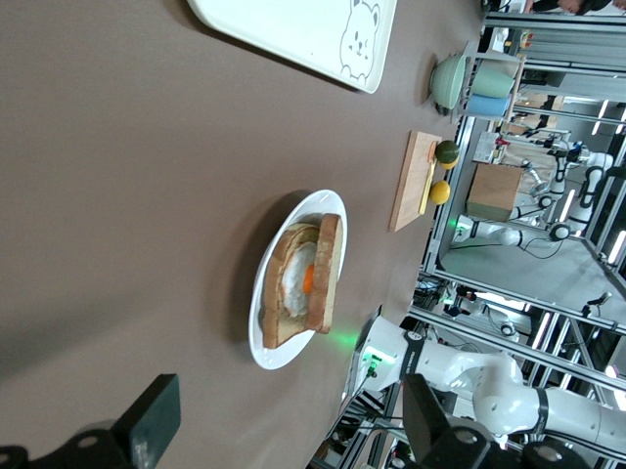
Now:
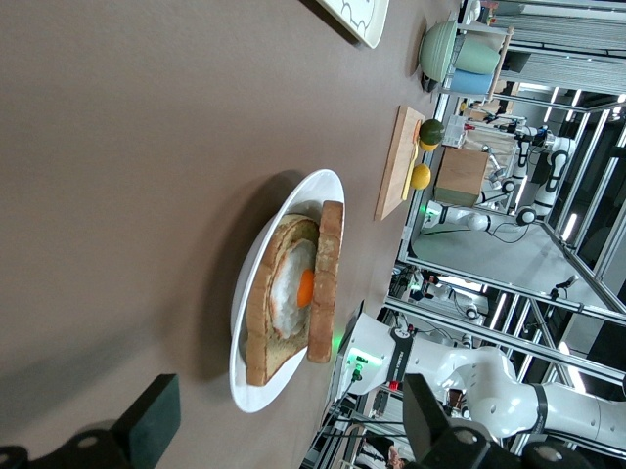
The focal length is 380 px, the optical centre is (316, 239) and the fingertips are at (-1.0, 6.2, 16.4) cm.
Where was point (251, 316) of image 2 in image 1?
[268, 297]
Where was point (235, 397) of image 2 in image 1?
[253, 354]
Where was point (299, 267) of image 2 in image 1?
[305, 262]
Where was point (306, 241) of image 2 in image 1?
[312, 244]
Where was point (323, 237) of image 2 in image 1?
[321, 240]
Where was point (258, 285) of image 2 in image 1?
[273, 274]
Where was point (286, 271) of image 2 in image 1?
[293, 264]
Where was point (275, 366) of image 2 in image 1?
[285, 337]
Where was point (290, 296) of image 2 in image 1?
[297, 283]
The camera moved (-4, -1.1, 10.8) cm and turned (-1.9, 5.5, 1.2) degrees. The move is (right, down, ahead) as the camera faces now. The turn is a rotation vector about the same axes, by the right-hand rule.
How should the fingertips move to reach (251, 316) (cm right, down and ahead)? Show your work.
Match in image 1: (268, 297)
Lens distortion: small
Without the rotation = (268, 297) rotated by (1.9, -5.5, -1.2) degrees = (232, 286)
Parallax in y = 286 − 316 = -30 px
Pixels from centre = 286 − 239 = 47 px
Depth = (focal length × move down − pixels from centre × move ahead) ÷ parallax = (380 × (-1.1) − 47 × 10.8) ÷ (-30) = (-418 − 507.6) ÷ (-30) = -925.6 ÷ (-30) = 30.9 cm
Right of the camera = (x − centre x) × depth ÷ focal length = (251 − 316) × 30.9 ÷ 380 = -5.3 cm
Down from the camera = (y − centre y) × depth ÷ focal length = (316 − 239) × 30.9 ÷ 380 = 6.3 cm
From the fingertips = (right, down, depth) − fingertips = (-5.3, 6.3, 30.9) − (-1.0, 6.2, 16.4) = (-4.3, 0.1, 14.5) cm
Between the fingers? no
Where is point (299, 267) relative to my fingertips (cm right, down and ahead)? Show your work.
Match in image 1: (305, 262)
Lens distortion: small
Without the rotation = (305, 262) rotated by (1.9, -5.5, -1.2) degrees = (269, 250)
Parallax in x = 269 − 299 = -30 px
Pixels from centre = 269 − 316 = -47 px
Depth = (focal length × move right − pixels from centre × move ahead) ÷ parallax = (380 × (-4) − (-47) × 10.8) ÷ (-30) = (-1520 − (-507.6)) ÷ (-30) = -1012.4 ÷ (-30) = 33.7 cm
Right of the camera = (x − centre x) × depth ÷ focal length = (299 − 316) × 33.7 ÷ 380 = -1.5 cm
Down from the camera = (y − centre y) × depth ÷ focal length = (267 − 239) × 33.7 ÷ 380 = 2.5 cm
From the fingertips = (right, down, depth) − fingertips = (-1.5, 2.5, 33.7) − (-1.0, 6.2, 16.4) = (-0.5, -3.7, 17.3) cm
Between the fingers? no
